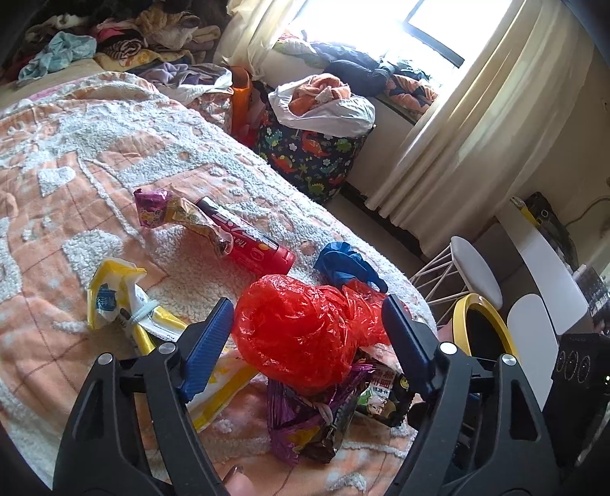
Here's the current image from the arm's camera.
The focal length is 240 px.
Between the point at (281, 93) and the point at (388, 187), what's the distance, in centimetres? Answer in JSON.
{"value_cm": 69.6}
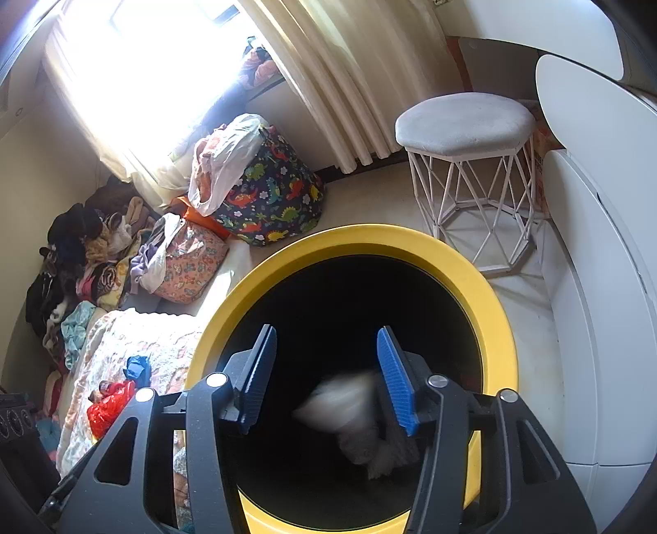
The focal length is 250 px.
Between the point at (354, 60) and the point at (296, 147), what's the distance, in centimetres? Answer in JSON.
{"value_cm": 55.5}
